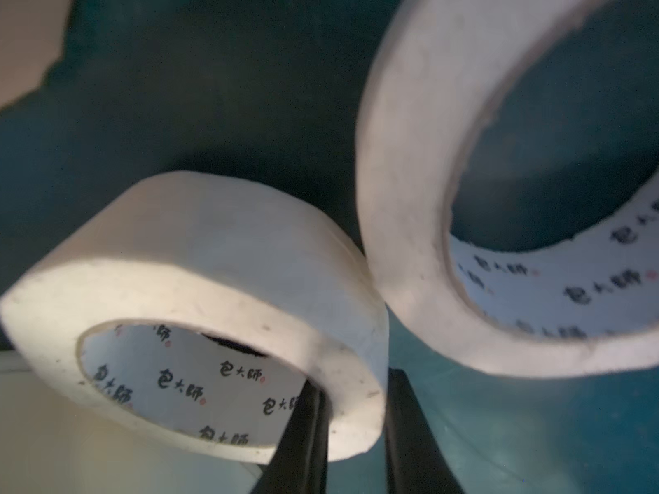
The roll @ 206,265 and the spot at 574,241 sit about 12.3 cm from each other.
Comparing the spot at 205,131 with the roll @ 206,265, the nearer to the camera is the roll @ 206,265.
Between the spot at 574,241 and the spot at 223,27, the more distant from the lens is the spot at 574,241.
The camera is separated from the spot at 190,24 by 7.6 cm.
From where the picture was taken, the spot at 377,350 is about 8.0 cm away.
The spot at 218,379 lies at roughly 12.9 cm from the camera.
